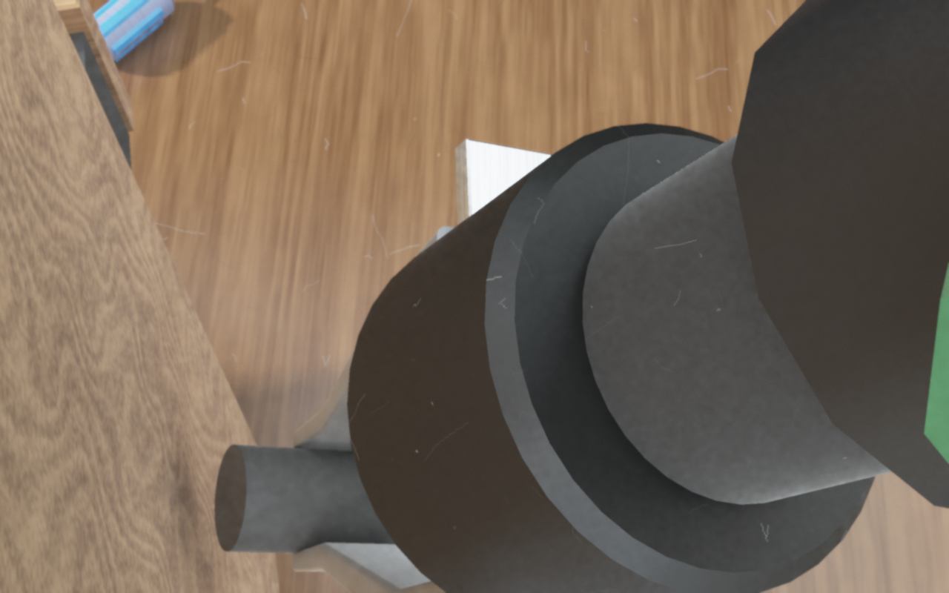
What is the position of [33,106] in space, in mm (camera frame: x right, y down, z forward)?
(-82, -36, 246)

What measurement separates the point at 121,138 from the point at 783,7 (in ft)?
1.06

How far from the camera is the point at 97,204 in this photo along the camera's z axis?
28.7cm

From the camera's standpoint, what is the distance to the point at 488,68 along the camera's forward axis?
60.3 centimetres

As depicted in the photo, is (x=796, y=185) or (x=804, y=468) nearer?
(x=796, y=185)

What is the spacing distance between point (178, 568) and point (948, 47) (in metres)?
0.24

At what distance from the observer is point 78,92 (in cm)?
28.7

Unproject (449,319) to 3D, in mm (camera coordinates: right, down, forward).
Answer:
(-4, 3, 203)

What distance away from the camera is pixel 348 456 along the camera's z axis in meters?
0.34

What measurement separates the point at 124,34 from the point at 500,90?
0.17 metres

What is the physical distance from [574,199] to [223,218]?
0.39 m

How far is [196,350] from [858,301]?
28.3 cm

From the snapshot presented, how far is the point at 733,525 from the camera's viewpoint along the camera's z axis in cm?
19.7

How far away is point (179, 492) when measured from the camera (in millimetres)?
327

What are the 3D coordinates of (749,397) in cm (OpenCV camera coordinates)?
(3.5, 1.3, 16.6)

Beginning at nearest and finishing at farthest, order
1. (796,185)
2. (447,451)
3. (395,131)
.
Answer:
(796,185), (447,451), (395,131)

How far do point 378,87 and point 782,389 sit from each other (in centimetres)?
45.9

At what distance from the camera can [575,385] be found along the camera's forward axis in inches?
7.54

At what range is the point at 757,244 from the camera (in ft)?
0.47

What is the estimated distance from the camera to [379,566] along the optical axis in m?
0.29

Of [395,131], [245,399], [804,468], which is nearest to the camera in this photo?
[804,468]

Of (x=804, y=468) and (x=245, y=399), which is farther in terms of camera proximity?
(x=245, y=399)

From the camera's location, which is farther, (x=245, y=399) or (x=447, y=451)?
(x=245, y=399)
